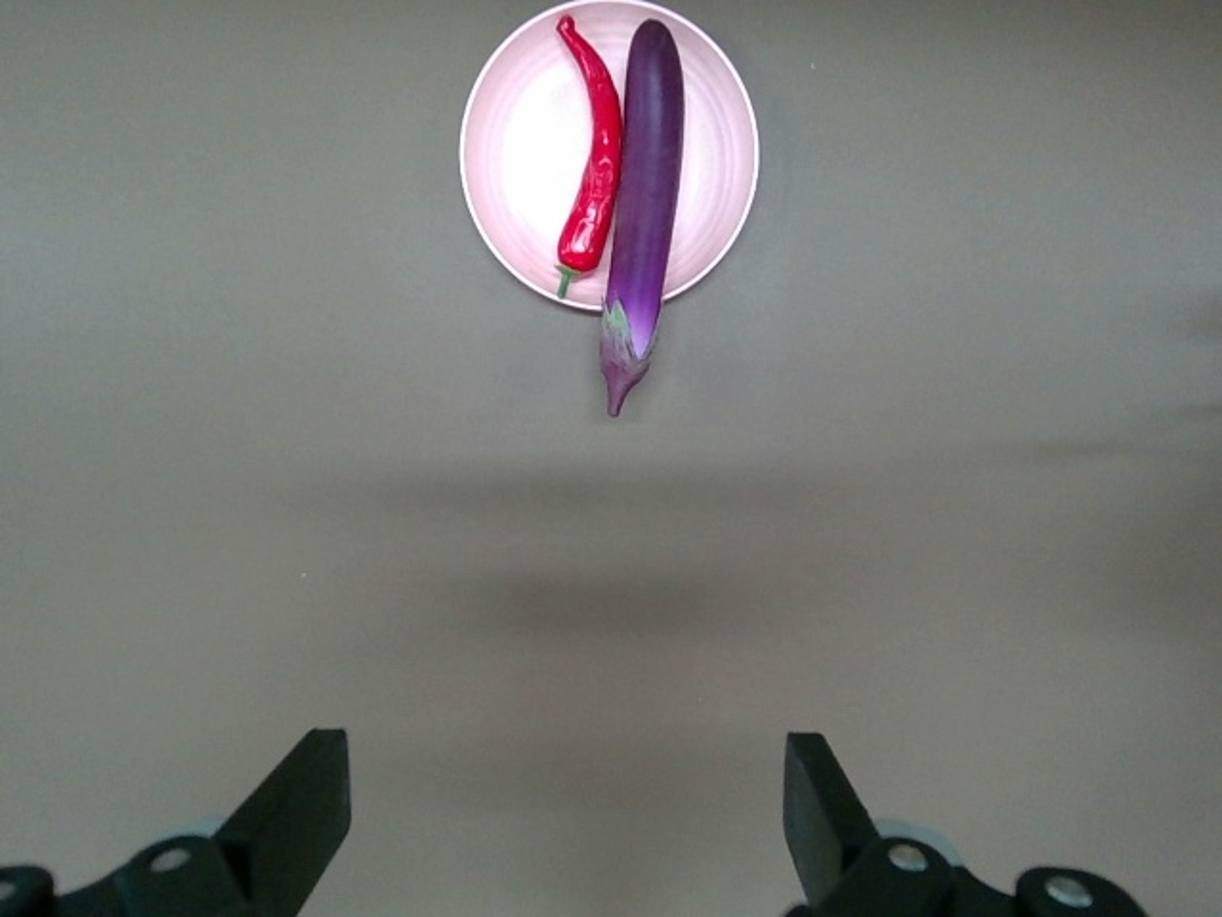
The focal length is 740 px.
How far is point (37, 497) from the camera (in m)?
0.54
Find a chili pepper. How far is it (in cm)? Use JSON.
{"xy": [583, 239], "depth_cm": 48.8}
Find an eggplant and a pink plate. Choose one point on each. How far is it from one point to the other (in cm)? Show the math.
Eggplant: pixel (652, 163), depth ≈ 46.1 cm
Pink plate: pixel (524, 148), depth ≈ 50.2 cm
Gap across the image ≈ 8.9 cm
Depth gap = 50.2 - 46.1 = 4.1 cm
Total distance = √(gap across the image² + depth gap²) = √(8.9² + 4.1²) = 9.8 cm
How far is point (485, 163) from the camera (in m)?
0.50
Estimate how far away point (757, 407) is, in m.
0.53
